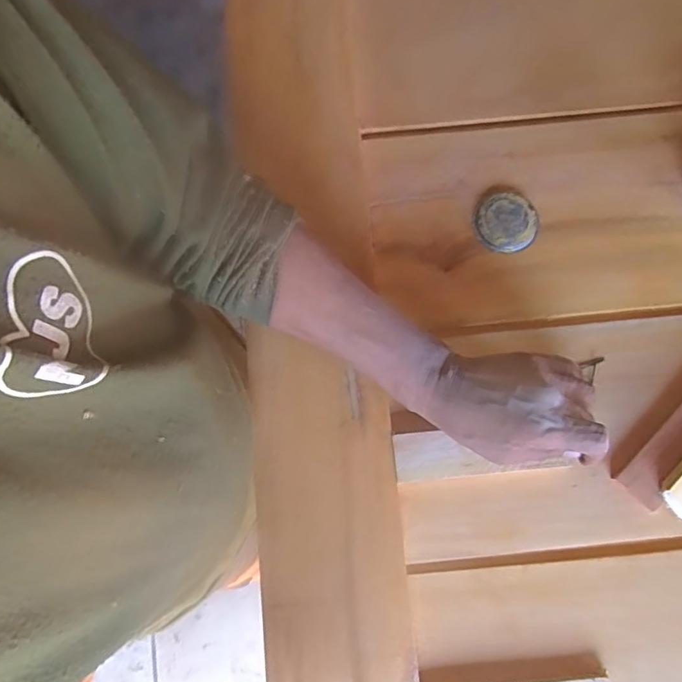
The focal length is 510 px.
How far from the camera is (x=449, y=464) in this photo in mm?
431

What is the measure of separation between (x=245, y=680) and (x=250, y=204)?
124.5 cm

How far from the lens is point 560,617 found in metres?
0.398

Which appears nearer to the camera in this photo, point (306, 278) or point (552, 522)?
point (306, 278)

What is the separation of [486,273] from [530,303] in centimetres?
5.1

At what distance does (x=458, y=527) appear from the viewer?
1.405 feet

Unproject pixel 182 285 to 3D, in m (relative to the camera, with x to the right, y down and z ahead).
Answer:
(-0.112, -0.038, 0.380)

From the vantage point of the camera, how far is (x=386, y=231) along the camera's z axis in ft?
1.676

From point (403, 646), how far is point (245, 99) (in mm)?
539

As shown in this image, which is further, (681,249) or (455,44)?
(455,44)

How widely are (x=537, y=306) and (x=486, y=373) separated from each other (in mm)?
127

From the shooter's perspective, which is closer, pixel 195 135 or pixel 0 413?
pixel 0 413

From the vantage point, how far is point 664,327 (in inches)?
18.24

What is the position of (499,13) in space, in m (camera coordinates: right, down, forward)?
(0.165, -0.334, 0.555)

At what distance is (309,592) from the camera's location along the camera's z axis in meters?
0.415

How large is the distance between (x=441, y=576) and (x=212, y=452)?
229 millimetres

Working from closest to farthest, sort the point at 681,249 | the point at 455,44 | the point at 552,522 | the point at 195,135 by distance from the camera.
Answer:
the point at 195,135
the point at 552,522
the point at 681,249
the point at 455,44

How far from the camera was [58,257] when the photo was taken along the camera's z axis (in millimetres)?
229

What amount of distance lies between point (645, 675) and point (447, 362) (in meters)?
0.309

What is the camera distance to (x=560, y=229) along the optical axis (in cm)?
49.8

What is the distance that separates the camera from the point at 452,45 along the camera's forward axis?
1.790 ft

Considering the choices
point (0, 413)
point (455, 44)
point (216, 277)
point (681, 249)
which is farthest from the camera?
point (455, 44)

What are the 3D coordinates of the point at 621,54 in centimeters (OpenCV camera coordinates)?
(29.2, -29.2, 54.2)
